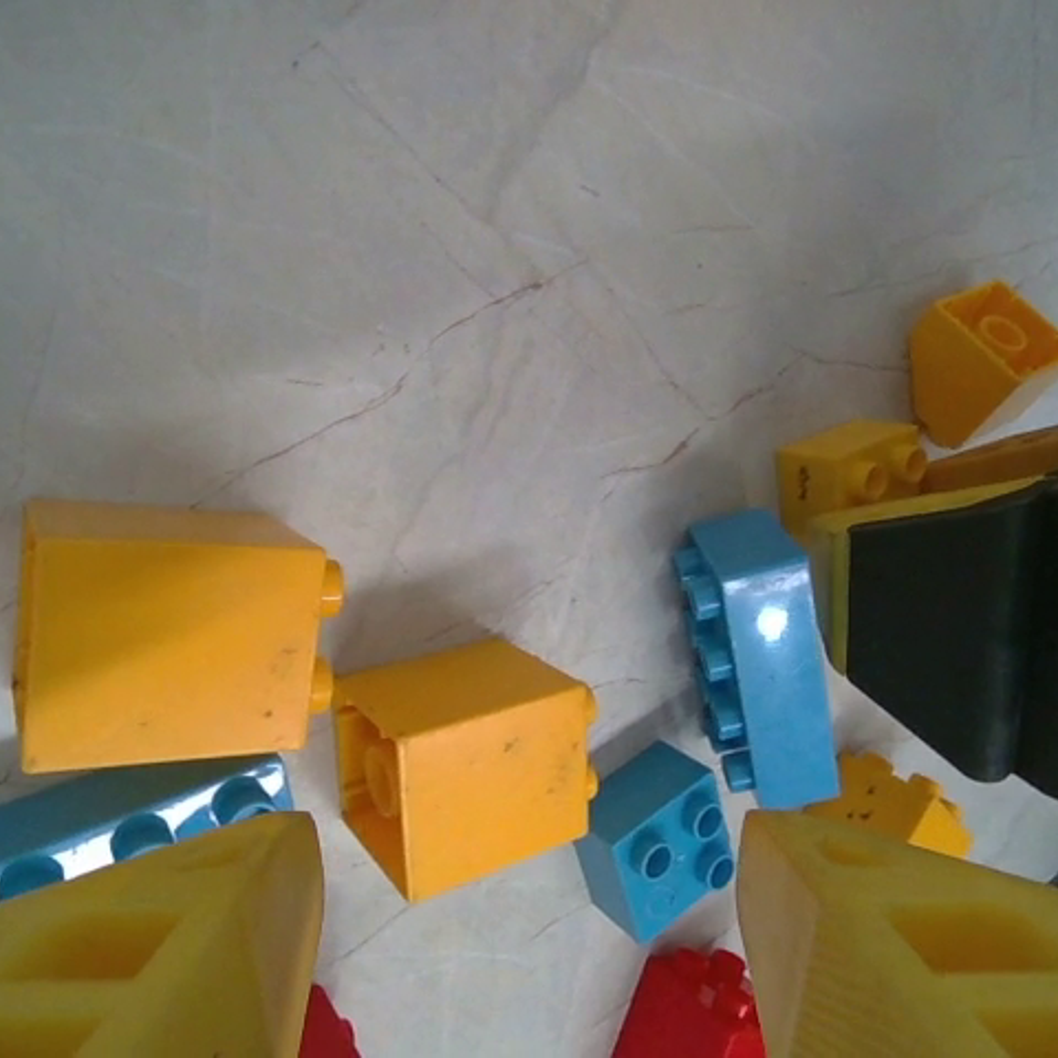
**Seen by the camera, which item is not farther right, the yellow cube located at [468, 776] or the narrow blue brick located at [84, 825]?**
The narrow blue brick.

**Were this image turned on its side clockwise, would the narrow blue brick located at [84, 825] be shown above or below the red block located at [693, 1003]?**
Above.

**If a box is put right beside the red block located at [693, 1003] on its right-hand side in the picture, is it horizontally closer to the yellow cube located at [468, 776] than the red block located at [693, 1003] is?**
No.

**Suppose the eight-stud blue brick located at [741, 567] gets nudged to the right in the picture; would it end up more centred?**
No.

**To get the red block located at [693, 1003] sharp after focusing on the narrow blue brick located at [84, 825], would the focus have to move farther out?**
Yes.

